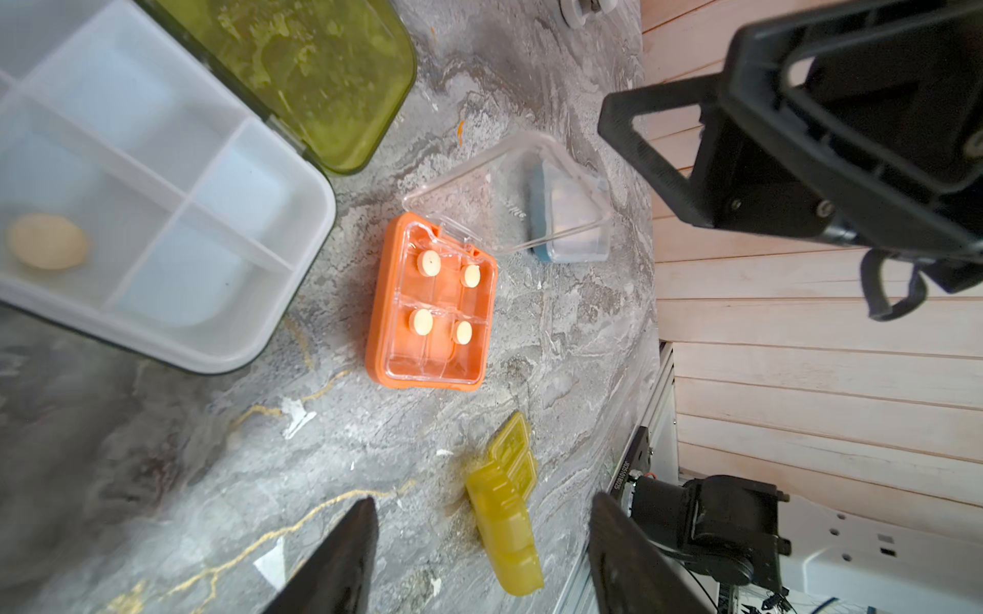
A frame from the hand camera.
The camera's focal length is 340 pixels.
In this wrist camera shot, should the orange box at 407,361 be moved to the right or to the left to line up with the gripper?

right

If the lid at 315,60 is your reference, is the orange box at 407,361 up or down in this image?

down

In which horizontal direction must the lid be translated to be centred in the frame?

right

